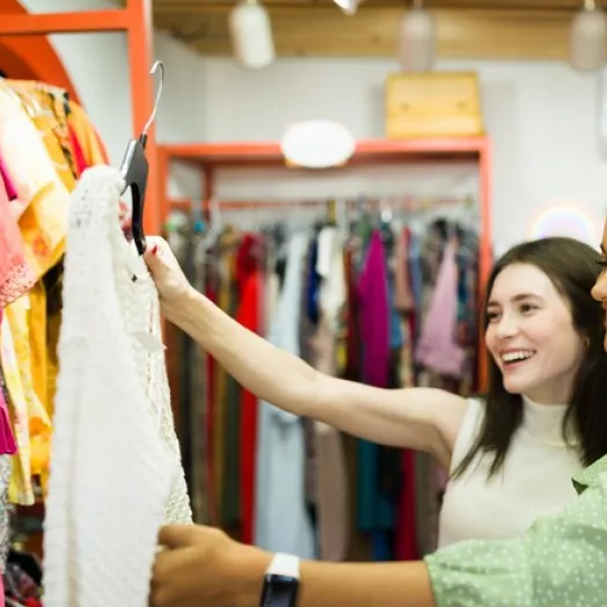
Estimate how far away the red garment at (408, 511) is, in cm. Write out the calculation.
Edges: (407, 449), (406, 560)
Actual span ≈ 39.1 cm
Apparent span = sqrt((407 - 406)^2 + (560 - 449)^2) = 111 px
Focal length ≈ 890 px
Distance from the camera = focal length * actual span / apparent span = 890 * 39.1 / 111 = 313.5 cm
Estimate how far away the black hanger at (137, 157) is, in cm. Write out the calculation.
Edges: (158, 61), (137, 252)
Actual span ≈ 23.0 cm
Apparent span = sqrt((158 - 137)^2 + (252 - 61)^2) = 192 px
Distance from the camera = focal length * actual span / apparent span = 890 * 23.0 / 192 = 106.6 cm
